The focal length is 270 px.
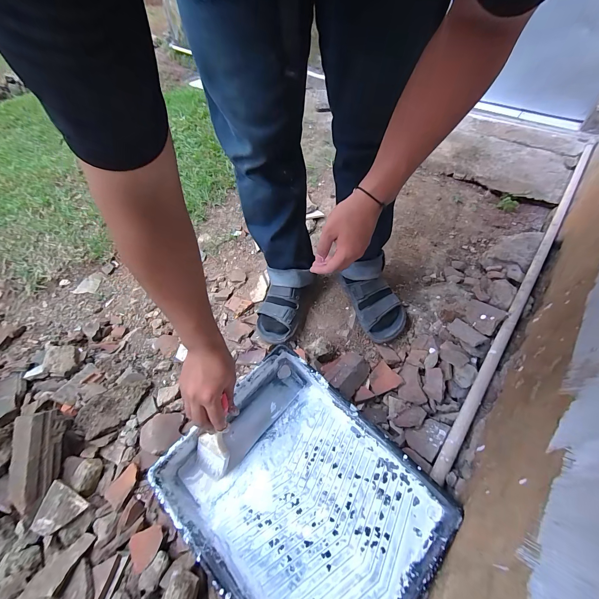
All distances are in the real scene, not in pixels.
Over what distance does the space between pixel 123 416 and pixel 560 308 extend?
82.4 centimetres

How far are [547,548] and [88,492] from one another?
60.5 centimetres

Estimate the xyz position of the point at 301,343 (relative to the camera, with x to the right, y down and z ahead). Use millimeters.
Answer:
(4, 112, 688)

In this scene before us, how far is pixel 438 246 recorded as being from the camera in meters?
0.860

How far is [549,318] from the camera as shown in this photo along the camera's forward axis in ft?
1.628

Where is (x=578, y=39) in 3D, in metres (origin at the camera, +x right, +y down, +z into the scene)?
(0.938, -0.872, 0.918)

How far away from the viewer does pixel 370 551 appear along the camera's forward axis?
1.219 ft

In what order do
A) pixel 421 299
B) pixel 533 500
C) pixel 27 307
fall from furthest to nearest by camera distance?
pixel 27 307
pixel 421 299
pixel 533 500

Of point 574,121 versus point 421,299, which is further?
point 574,121

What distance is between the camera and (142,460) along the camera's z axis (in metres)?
0.476

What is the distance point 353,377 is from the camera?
0.583 m

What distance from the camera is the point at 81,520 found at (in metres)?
0.425

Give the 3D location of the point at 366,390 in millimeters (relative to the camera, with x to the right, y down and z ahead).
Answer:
(142, 195, 583)

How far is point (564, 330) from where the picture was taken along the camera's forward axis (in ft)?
1.355

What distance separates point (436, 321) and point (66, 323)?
1013 mm

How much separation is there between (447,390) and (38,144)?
7.274 ft

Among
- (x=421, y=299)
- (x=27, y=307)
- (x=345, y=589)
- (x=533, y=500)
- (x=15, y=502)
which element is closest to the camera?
(x=533, y=500)

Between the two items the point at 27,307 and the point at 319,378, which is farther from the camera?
the point at 27,307

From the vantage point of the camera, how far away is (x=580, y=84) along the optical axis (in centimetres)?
97.4

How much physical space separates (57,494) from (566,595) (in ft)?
2.075

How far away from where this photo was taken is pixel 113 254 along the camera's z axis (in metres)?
0.932

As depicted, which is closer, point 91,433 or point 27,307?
point 91,433

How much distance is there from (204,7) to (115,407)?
0.651 meters
